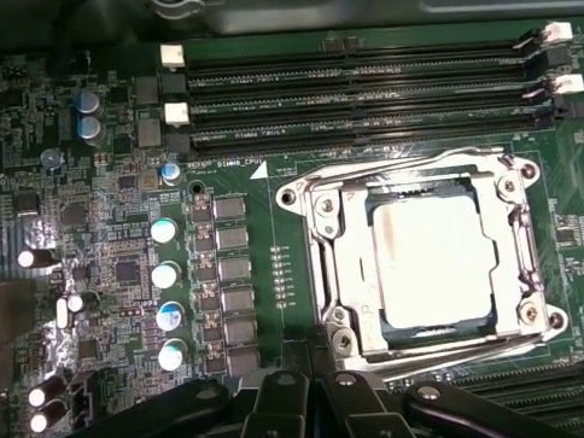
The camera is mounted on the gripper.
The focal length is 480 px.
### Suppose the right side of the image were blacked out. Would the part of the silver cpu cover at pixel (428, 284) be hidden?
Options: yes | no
yes

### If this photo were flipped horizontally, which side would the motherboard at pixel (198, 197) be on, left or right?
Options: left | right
right

